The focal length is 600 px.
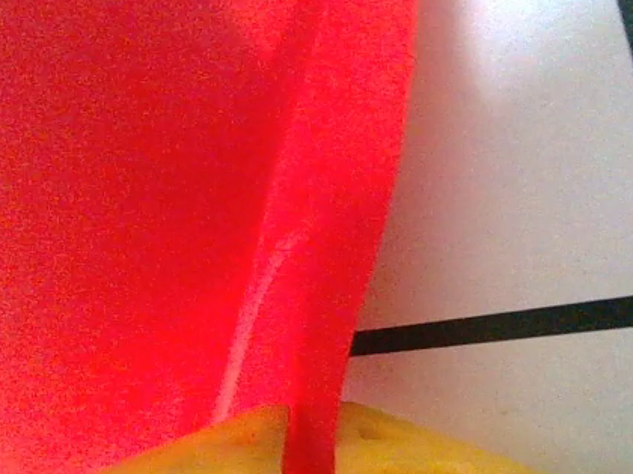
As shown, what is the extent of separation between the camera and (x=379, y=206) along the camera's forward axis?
0.297 feet

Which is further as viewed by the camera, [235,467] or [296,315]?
[296,315]

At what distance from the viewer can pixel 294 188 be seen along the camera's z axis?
3.80 inches

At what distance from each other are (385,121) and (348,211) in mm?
15

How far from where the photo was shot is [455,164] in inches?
3.50

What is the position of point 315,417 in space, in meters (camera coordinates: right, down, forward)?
(0.000, 0.026, 0.086)

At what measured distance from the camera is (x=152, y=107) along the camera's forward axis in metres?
0.08

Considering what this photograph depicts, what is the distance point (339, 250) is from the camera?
0.09 metres

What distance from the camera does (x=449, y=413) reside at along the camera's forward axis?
3.63 inches

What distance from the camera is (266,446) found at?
0.249ft

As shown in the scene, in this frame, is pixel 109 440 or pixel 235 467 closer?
pixel 235 467

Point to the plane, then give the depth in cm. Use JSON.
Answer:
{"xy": [83, 223], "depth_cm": 8.5}

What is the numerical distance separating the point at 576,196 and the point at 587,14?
0.078 ft

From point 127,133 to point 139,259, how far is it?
0.82 inches

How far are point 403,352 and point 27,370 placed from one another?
0.06 metres

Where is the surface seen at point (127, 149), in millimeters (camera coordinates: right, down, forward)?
(-27, -13, 85)

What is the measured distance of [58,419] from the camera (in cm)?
9.8
